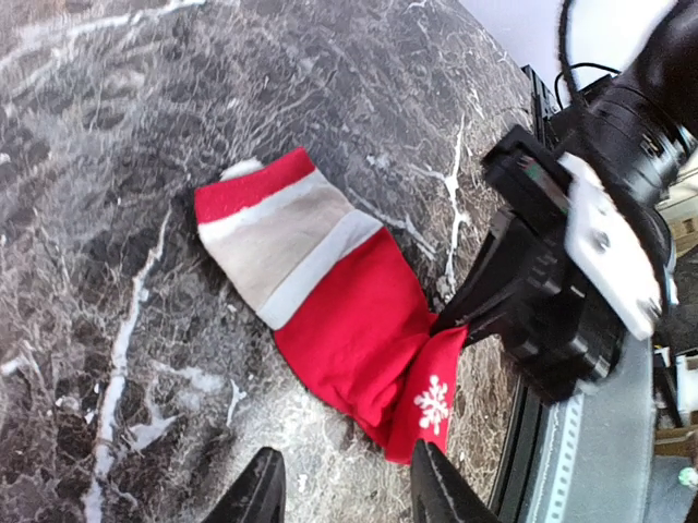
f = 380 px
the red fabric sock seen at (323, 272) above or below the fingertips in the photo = Above.
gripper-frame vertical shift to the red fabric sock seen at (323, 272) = 0.6 in up.
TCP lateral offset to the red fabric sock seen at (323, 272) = 0.4 in to the left.
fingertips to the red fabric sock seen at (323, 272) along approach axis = 3.4 in.
